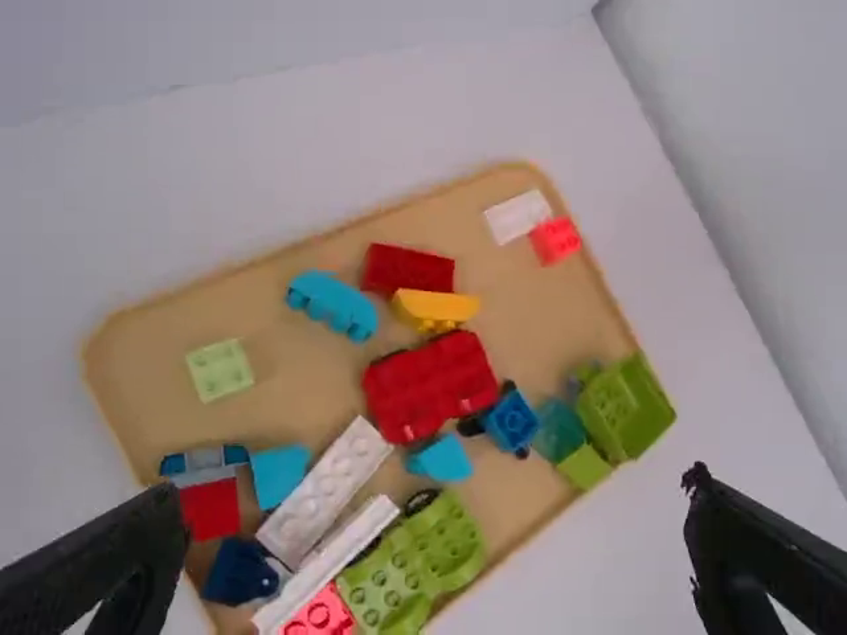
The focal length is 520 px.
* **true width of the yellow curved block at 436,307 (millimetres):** 27
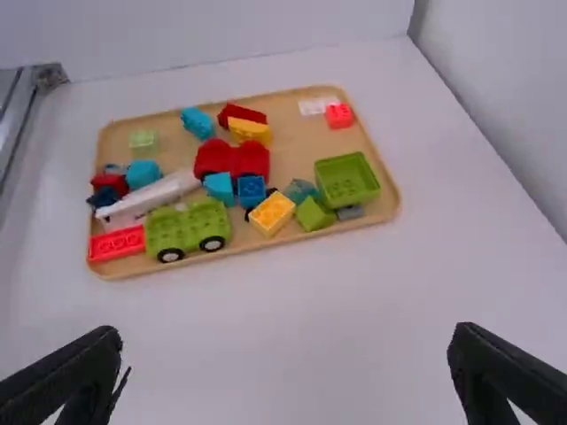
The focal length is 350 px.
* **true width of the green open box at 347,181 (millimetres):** 69
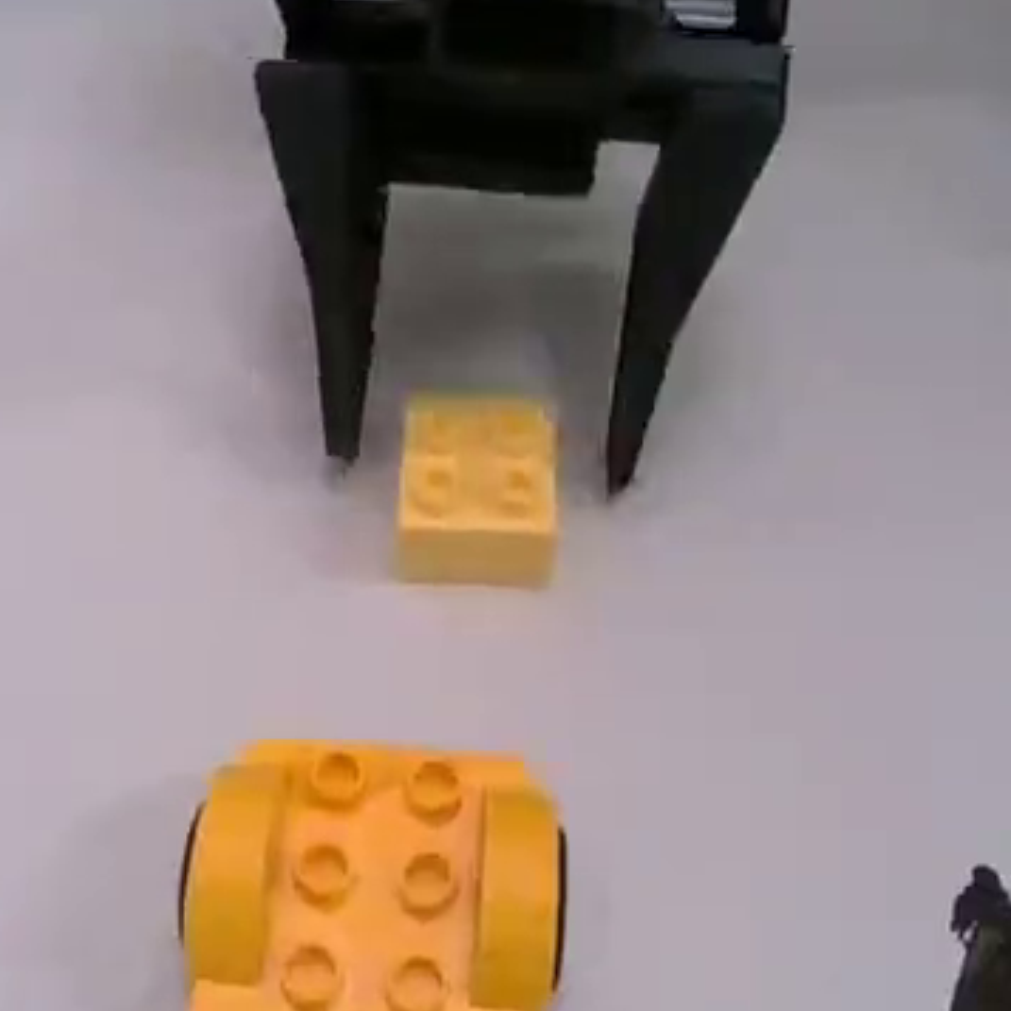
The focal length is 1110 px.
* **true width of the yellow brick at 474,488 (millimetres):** 32
